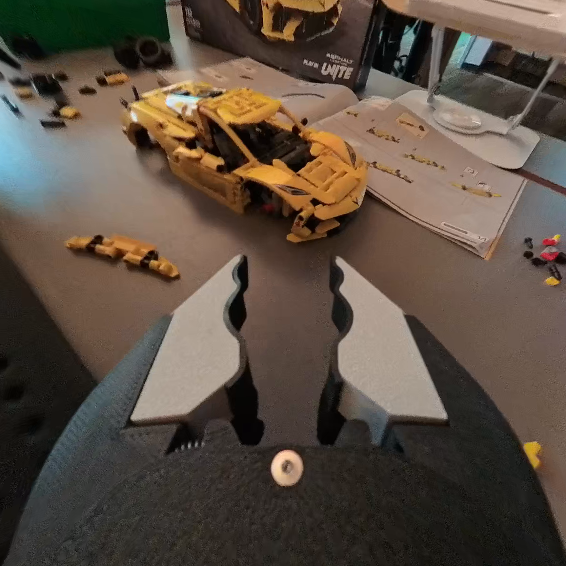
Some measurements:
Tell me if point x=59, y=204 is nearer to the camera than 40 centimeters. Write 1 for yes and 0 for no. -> 1
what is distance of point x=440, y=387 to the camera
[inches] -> Estimated at 2.6 inches.
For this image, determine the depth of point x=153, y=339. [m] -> 0.084 meters.
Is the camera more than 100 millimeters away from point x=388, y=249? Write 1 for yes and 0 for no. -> 1
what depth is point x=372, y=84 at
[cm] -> 50.1 centimeters, roughly.
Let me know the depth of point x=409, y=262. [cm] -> About 24.1 centimeters.
